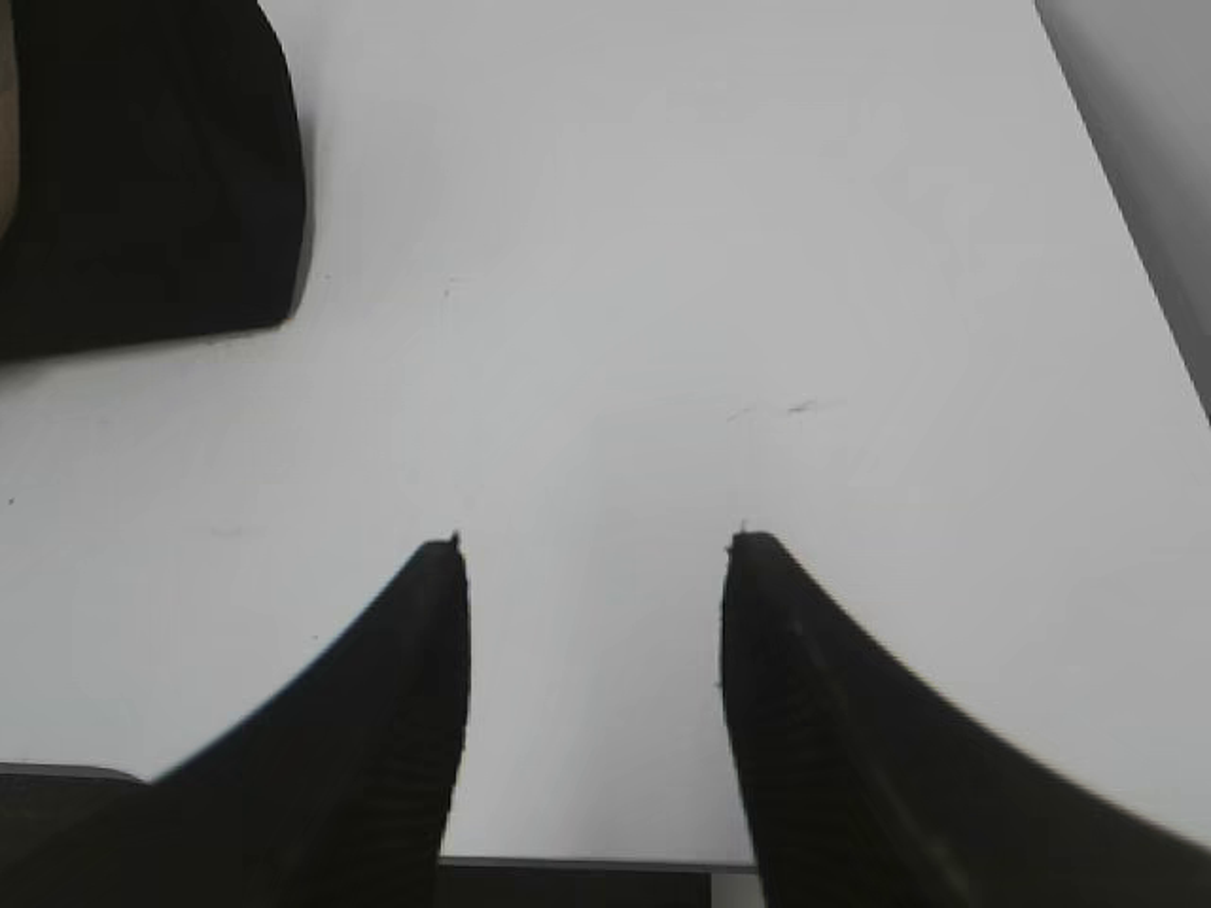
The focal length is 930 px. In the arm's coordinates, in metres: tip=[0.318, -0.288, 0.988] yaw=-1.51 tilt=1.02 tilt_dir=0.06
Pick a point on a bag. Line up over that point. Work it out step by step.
Bag: pixel (154, 171)
Where the gripper would land: (591, 872)
Gap right in the picture ≈ -0.159 m
Gap up in the picture ≈ 0.226 m
Picture right, in the arm's axes = (cos(yaw), sin(yaw)) = (cos(-1.51), sin(-1.51)) = (0.061, -0.998)
Picture up, in the arm's axes = (-sin(yaw), cos(yaw)) = (0.998, 0.061)
Move = gap right × picture right + gap up × picture up = -0.159 × (0.061, -0.998) + 0.226 × (0.998, 0.061) = (0.216, 0.172) m
New position = tip + move = (0.318, -0.288) + (0.216, 0.172) = (0.534, -0.116) m
Length of the move = √(0.216² + 0.172²) = 0.276 m
Lined up to begin with (within 0.02 m)? 0.276 ≥ 0.02, so no
